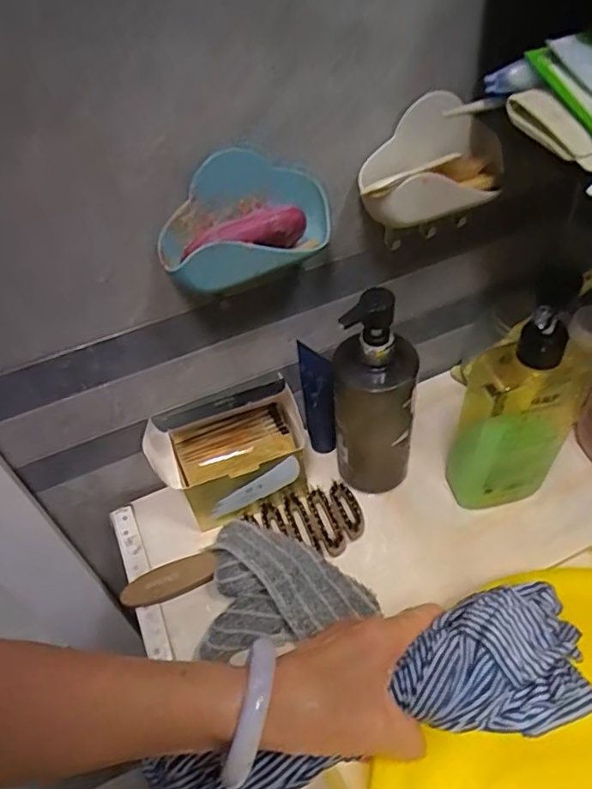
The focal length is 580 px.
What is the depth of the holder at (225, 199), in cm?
38.4
